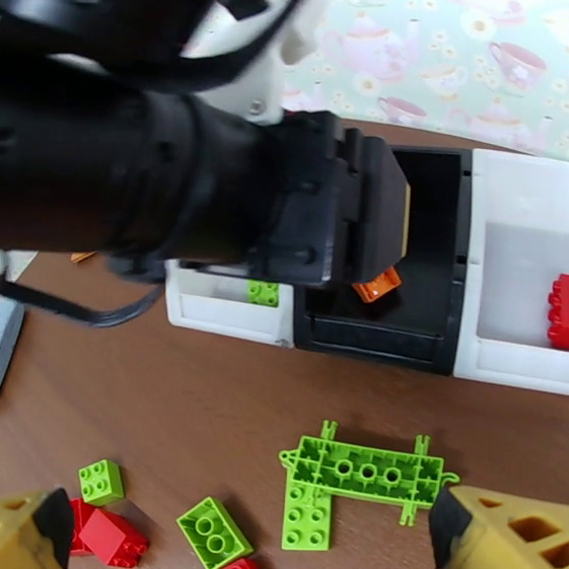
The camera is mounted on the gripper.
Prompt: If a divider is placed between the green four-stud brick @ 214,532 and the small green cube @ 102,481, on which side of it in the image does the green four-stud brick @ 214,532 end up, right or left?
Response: right

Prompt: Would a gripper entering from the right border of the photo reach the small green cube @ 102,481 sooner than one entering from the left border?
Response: no

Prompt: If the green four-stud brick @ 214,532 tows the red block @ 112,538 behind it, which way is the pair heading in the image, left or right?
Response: right

